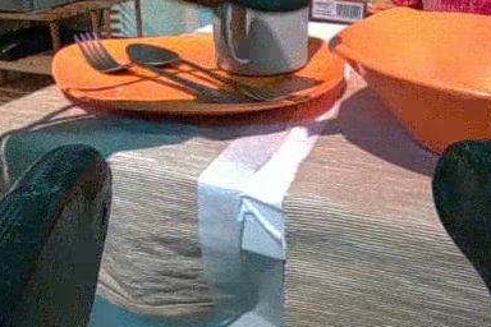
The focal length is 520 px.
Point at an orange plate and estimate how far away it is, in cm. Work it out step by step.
Pixel: (200, 76)
Edges: (52, 73), (341, 77)
Size in the image = sqrt((341 - 52)^2 + (77 - 73)^2) = 289 px
True size ≈ 21.0 cm
Distance from the camera = focal length * true size / size in the image = 520 * 21.0 / 289 = 37.8 cm
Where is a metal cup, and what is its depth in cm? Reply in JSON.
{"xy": [262, 30], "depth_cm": 39.3}
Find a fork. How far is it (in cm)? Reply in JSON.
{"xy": [92, 50], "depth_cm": 44.0}
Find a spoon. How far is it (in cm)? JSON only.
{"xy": [148, 53], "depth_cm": 45.7}
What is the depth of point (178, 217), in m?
0.266
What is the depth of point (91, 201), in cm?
8.7
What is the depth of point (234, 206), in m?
0.251
